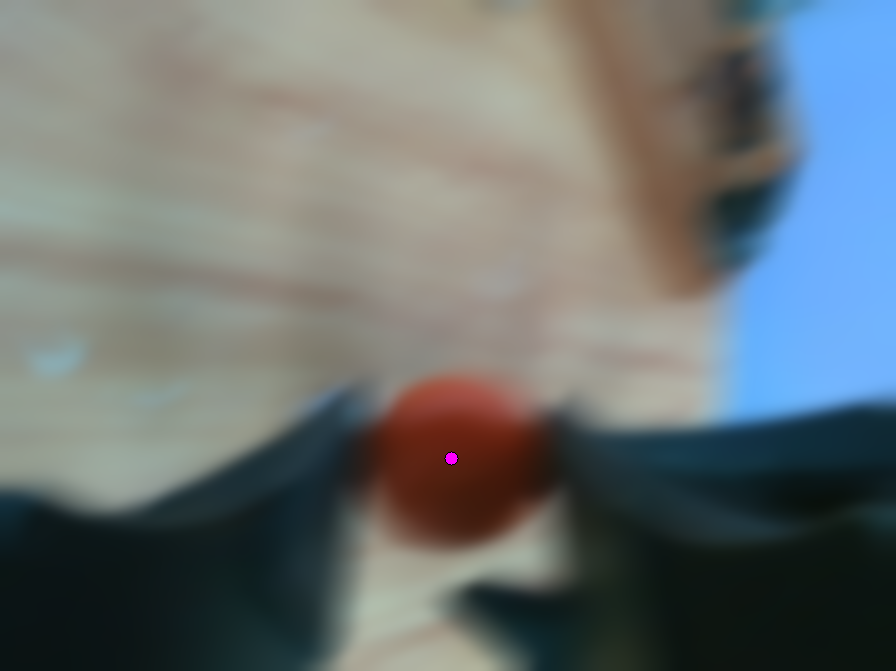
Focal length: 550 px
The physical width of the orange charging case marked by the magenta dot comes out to 0.05 m.
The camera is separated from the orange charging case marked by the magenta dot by 0.13 m.
